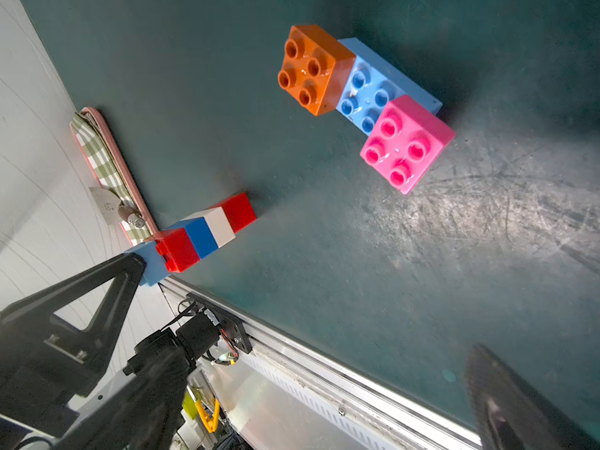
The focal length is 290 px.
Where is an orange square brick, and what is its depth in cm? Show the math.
Pixel: (319, 60)
Endpoints: (284, 57), (346, 82)
Size in the image = √((346 − 284)² + (82 − 57)²) = 67 px
Physical size ≈ 3.6 cm
Distance = focal length × physical size / size in the image = 290 × 3.6 / 67 = 15.6 cm
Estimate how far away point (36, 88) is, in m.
0.574
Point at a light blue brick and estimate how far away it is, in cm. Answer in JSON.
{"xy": [378, 83], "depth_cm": 15.3}
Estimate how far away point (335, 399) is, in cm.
36.7
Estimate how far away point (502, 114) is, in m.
0.140
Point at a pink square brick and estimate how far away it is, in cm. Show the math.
Pixel: (407, 140)
Endpoints: (378, 121), (430, 164)
Size in the image = √((430 − 378)² + (164 − 121)²) = 67 px
Physical size ≈ 3.0 cm
Distance = focal length × physical size / size in the image = 290 × 3.0 / 67 = 13.0 cm
